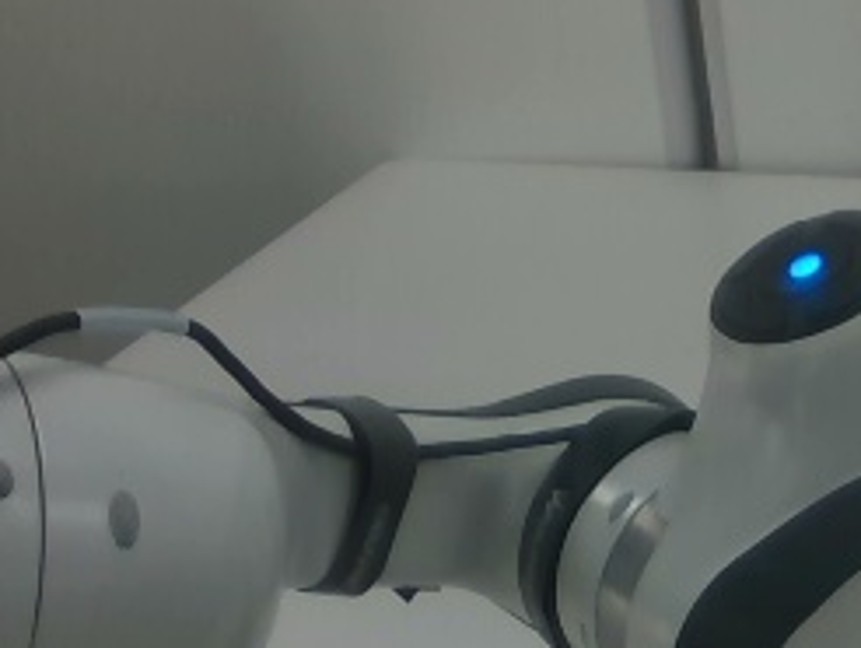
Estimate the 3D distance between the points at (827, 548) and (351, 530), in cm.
15.9
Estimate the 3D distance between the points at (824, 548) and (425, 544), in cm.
14.5
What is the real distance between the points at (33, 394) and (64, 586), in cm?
5.3
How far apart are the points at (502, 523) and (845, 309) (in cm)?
15.4
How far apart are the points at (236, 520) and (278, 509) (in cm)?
2.5
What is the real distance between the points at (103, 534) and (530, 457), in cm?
23.5
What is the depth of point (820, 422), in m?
0.66
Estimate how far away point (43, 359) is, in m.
0.56
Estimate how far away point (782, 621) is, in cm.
66.2
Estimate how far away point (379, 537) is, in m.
0.71
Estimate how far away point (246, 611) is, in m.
0.56
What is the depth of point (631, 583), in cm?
68.7
